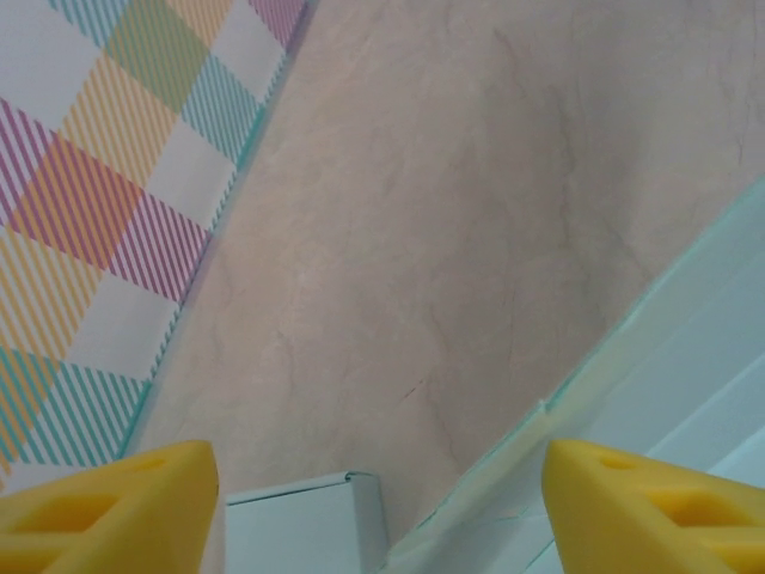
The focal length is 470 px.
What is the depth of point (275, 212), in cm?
48.1
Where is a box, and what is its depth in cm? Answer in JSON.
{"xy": [317, 525], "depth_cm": 29.7}
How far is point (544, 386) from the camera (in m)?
0.311
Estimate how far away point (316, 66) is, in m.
0.543
